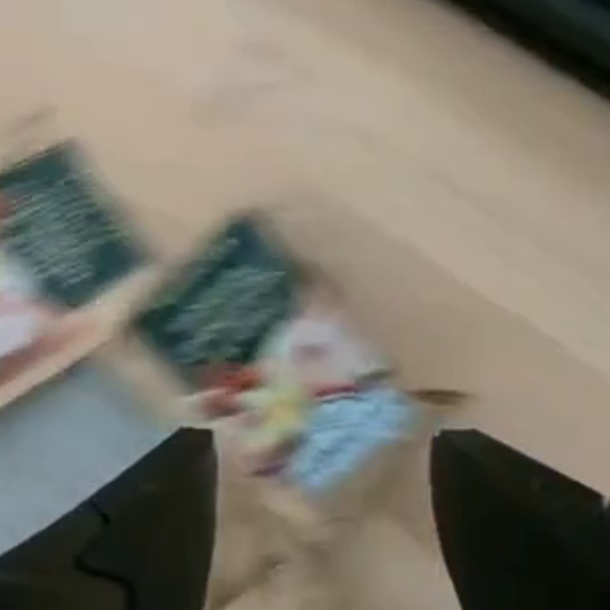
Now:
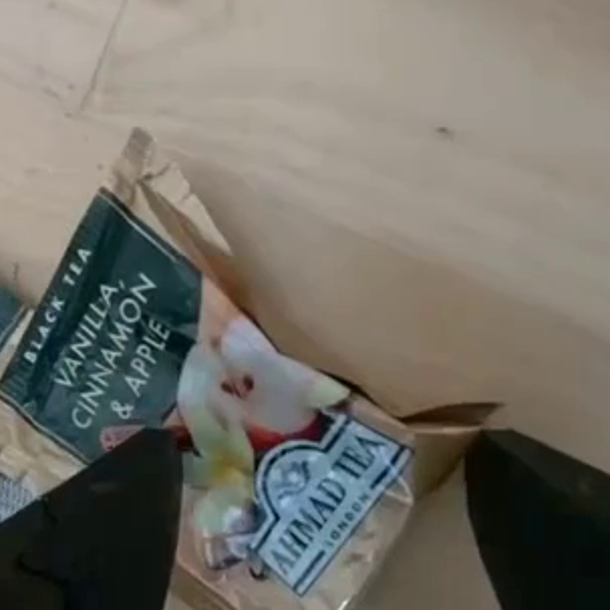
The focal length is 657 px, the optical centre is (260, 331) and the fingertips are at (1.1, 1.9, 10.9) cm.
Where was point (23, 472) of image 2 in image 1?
[120, 363]
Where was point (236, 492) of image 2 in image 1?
[287, 423]
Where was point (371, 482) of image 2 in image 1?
[381, 429]
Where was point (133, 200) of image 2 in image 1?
[264, 222]
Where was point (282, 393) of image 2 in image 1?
[340, 363]
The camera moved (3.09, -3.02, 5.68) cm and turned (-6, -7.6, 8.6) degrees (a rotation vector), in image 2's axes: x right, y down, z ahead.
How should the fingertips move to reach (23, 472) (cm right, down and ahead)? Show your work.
Match in image 1: (120, 363)
Lens distortion: small
Without the rotation = (120, 363) rotated by (6, 7.6, -8.6) degrees = (210, 308)
Disparity in x = 210 - 23 = 187 px
Pixels from centre = 210 - 260 = -50 px
Depth = (focal length * move right - pixels from centre * move ahead) / disparity = (657 * 3.09 - (-50) * 5.68) / 187 = (2030.13 - (-284)) / 187 = 2314.13 / 187 = 12.4 cm
Right of the camera = (x - centre x) * depth / focal length = (23 - 260) * 12.4 / 657 = -4.5 cm
Down from the camera = (y - centre y) * depth / focal length = (472 - 331) * 12.4 / 657 = 2.7 cm
From the fingertips = (right, down, depth) - fingertips = (-4.5, 2.7, 12.4) - (1.1, 1.9, 10.9) = (-5.6, 0.8, 1.5) cm
If I closed now, would that point be between the fingertips? no
